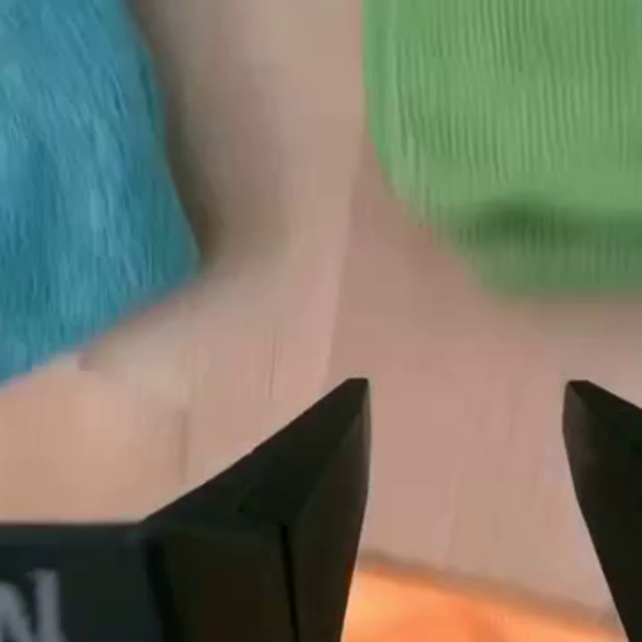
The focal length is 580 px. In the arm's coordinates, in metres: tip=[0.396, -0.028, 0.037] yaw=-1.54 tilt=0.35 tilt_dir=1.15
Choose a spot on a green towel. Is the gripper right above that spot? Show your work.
Green towel: at (635, 143)
Where the gripper would land: (496, 361)
Offset right in the image ≈ 0.029 m
Offset up in the image ≈ 0.053 m
Image right, in the arm's axes = (cos(yaw), sin(yaw)) = (cos(-1.54), sin(-1.54)) = (0.031, -1.000)
Image up, in the arm's axes = (-sin(yaw), cos(yaw)) = (1.000, 0.031)
Move = offset right × image right + offset up × image up = 0.029 × (0.031, -1.000) + 0.053 × (1.000, 0.031) = (0.054, -0.027) m
New position = tip + move = (0.396, -0.028) + (0.054, -0.027) = (0.450, -0.055) m
Distance to move = √(0.054² + (-0.027)²) = 0.060 m
Lined up (within 0.02 m)? 0.060 ≥ 0.02, so no
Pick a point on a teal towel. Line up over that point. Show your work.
Teal towel: at (29, 238)
Where the gripper would land: (496, 361)
Offset right in the image ≈ -0.121 m
Offset up in the image ≈ 0.031 m
Image right, in the arm's axes = (cos(yaw), sin(yaw)) = (cos(-1.54), sin(-1.54)) = (0.031, -1.000)
Image up, in the arm's axes = (-sin(yaw), cos(yaw)) = (1.000, 0.031)
Move = offset right × image right + offset up × image up = -0.121 × (0.031, -1.000) + 0.031 × (1.000, 0.031) = (0.027, 0.122) m
New position = tip + move = (0.396, -0.028) + (0.027, 0.122) = (0.423, 0.094) m
Distance to move = √(0.027² + 0.122²) = 0.125 m
Lined up before moving (within 0.02 m)? 0.125 ≥ 0.02, so no
